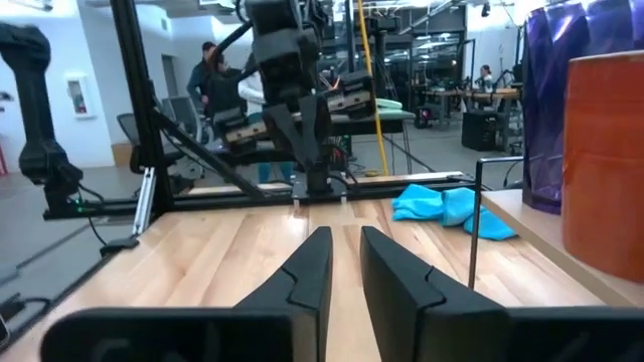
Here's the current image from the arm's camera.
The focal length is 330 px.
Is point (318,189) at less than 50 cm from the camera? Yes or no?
no
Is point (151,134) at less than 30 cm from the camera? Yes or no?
no
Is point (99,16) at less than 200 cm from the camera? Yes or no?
no
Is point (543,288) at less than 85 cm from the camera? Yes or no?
yes
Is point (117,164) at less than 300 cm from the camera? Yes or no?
no
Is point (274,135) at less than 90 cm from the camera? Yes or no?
yes
